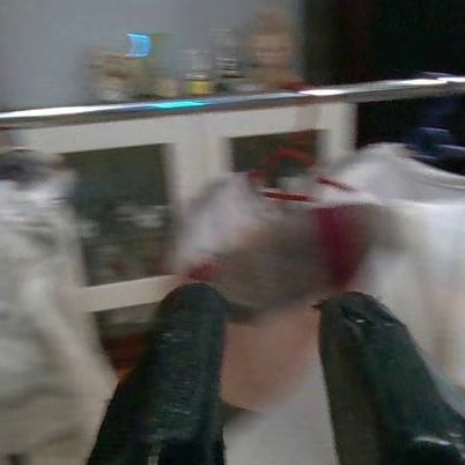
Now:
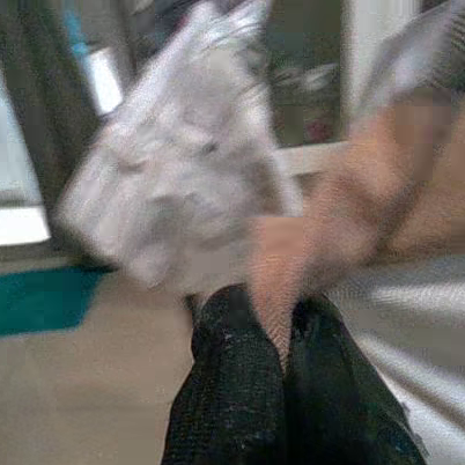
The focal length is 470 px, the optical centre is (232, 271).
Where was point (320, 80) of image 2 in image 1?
[155, 221]
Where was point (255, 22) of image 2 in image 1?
[55, 198]
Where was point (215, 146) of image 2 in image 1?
[9, 314]
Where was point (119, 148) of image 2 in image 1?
out of view
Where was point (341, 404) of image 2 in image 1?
on the gripper
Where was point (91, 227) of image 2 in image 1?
out of view
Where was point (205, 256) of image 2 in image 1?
[8, 415]
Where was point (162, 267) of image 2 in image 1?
out of view
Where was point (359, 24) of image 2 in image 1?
[182, 177]
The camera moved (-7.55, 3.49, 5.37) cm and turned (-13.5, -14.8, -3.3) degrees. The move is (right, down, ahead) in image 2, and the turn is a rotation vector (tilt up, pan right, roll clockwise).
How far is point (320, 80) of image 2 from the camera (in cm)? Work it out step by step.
In image 1: (155, 221)
Lens distortion: small
Corrected for the turn = (155, 221) rotated by (13.5, 14.8, 3.3) degrees = (283, 103)
Parallax in x = 283 − 320 = -37 px
Pixels from centre = 283 − 232 = 51 px
Depth = (focal length × move right − pixels from centre × move ahead) / parallax = (470 × (-7.55) − 51 × 5.37) / (-37) = (-3548.5 − 273.87) / (-37) = -3822.37 / (-37) = 103.3 cm
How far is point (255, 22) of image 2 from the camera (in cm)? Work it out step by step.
In image 1: (55, 198)
Lens distortion: small
Corrected for the turn = (55, 198) rotated by (13.5, 14.8, 3.3) degrees = (185, 79)
Parallax in x = 185 − 255 = -70 px
Pixels from centre = 185 − 232 = -47 px
Depth = (focal length × move right − pixels from centre × move ahead) / parallax = (470 × (-7.55) − (-47) × 5.37) / (-70) = (-3548.5 − (-252.39)) / (-70) = -3296.11 / (-70) = 47.1 cm
